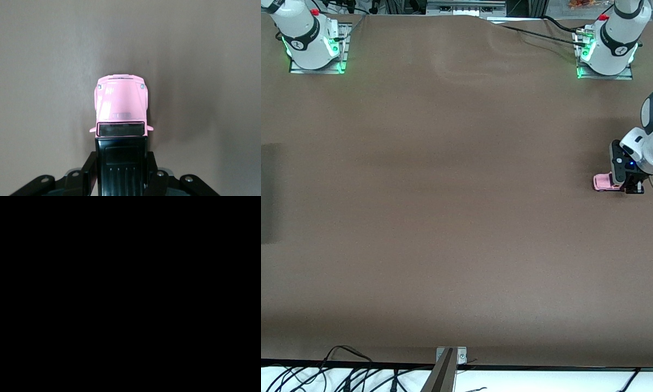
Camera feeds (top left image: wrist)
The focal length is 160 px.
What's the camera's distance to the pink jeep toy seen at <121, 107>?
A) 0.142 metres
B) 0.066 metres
A)
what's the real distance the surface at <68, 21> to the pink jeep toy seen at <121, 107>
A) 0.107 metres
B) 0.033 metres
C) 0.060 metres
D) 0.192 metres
A)
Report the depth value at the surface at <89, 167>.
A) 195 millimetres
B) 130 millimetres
B)
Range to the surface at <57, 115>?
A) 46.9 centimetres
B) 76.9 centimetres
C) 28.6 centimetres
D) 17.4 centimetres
D)
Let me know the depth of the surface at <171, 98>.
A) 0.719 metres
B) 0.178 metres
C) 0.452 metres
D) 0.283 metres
B)
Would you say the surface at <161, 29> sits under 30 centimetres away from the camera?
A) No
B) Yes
B)
